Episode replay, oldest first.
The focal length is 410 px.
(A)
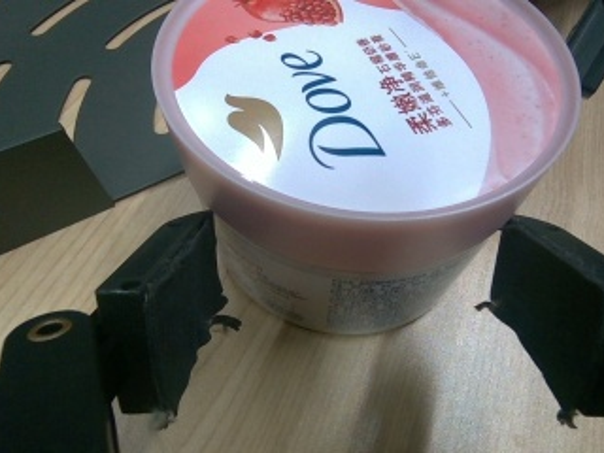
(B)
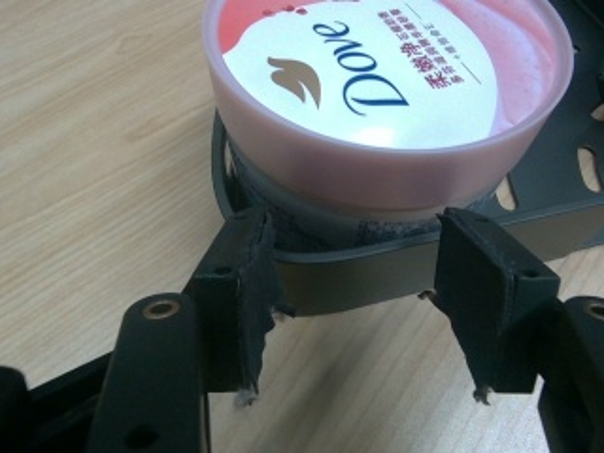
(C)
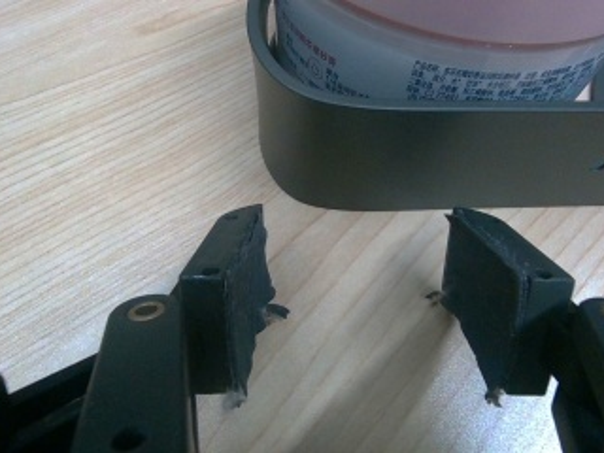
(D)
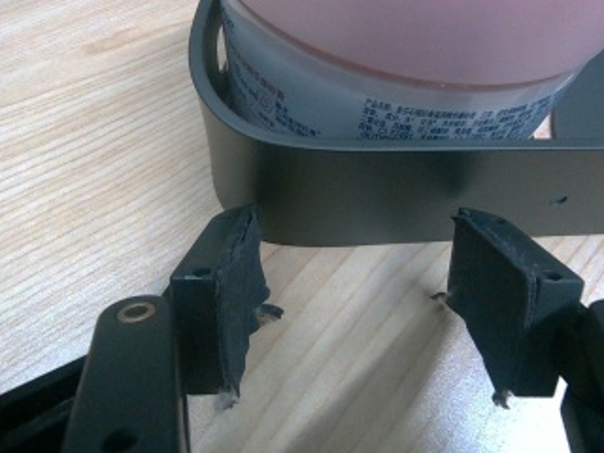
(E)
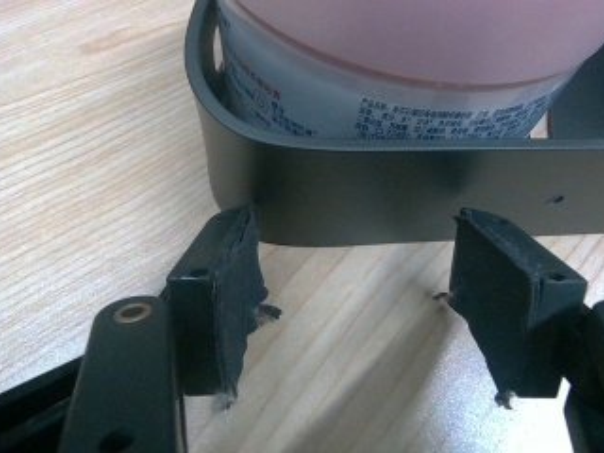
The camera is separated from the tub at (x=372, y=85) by 76 millimeters.
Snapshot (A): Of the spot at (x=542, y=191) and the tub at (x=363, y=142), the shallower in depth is the tub at (x=363, y=142).
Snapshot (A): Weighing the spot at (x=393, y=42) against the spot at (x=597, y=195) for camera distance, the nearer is the spot at (x=393, y=42).
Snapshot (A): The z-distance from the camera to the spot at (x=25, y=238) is 145 millimeters.
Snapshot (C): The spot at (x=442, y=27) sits 75 millimeters from the camera.
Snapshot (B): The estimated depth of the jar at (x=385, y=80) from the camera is 95 millimeters.
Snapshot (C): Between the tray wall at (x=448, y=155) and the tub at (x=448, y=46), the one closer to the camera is the tub.
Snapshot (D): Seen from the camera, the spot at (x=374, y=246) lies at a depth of 116 millimeters.
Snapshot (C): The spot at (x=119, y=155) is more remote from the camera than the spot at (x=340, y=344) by 27 millimeters.
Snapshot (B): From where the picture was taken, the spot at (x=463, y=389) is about 128 millimeters away.
